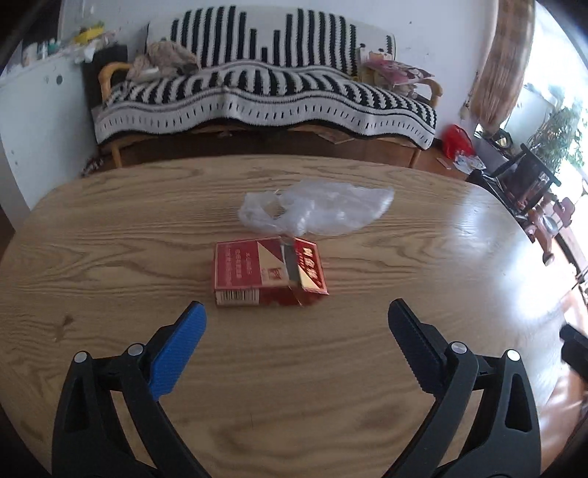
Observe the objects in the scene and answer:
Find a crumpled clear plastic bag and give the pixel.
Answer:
(316, 213)

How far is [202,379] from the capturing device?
143 mm

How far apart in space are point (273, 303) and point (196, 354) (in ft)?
0.269

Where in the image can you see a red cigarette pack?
[268, 272]

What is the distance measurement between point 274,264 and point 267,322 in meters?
0.051

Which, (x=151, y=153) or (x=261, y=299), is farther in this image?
(x=151, y=153)

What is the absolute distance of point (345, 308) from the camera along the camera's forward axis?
0.662ft

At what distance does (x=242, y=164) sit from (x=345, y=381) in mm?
319

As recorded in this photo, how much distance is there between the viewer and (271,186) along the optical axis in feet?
1.001

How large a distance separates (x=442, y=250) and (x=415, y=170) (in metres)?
0.220

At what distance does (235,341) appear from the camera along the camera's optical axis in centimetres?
17.0

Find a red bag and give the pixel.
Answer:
[456, 139]

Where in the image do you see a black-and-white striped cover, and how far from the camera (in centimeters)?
[265, 91], 72.8 centimeters

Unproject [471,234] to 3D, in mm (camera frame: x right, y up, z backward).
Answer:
(309, 8, -306)

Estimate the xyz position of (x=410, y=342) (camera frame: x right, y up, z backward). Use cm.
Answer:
(5.2, -4.6, -8.4)

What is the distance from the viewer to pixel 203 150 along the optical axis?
3.931ft

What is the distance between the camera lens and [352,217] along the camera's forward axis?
0.234m

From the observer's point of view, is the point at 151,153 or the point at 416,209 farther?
the point at 151,153

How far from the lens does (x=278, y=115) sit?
79.4 centimetres

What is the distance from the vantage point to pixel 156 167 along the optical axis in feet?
1.025

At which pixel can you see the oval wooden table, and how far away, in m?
[110,257], 0.197 m

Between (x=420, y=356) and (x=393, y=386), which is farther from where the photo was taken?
(x=393, y=386)
